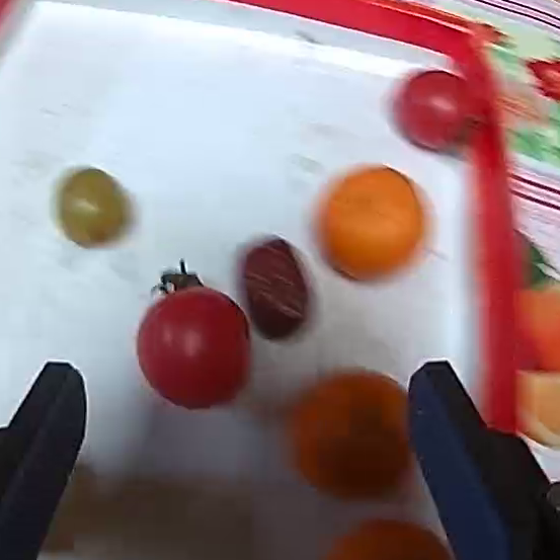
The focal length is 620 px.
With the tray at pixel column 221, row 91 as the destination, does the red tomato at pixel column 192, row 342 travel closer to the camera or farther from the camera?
farther
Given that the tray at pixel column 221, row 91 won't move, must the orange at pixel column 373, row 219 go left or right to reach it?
left
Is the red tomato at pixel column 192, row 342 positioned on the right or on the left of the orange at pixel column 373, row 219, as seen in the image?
left
